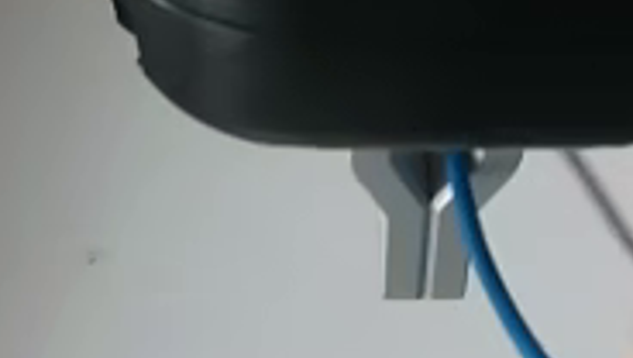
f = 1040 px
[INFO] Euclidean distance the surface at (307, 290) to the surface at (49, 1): 0.68 metres
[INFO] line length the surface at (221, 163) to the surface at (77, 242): 0.23 metres
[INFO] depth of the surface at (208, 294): 1.24 metres
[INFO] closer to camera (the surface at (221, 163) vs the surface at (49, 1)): The surface at (221, 163)
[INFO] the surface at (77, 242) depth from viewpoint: 1.37 metres
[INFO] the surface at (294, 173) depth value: 1.24 metres
